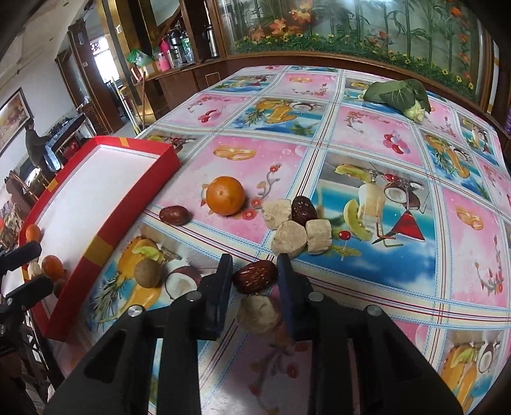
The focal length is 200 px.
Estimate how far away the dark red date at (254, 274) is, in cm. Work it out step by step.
Actual size ≈ 1.9 cm
Edges: (249, 263), (262, 291)
Apparent size = √((262 − 249)² + (291 − 263)²) = 31 px
Distance from the camera = focal length × actual size / apparent size = 200 × 1.9 / 31 = 12.3 cm
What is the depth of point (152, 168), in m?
0.179
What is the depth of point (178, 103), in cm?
138.4
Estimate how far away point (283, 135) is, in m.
0.228
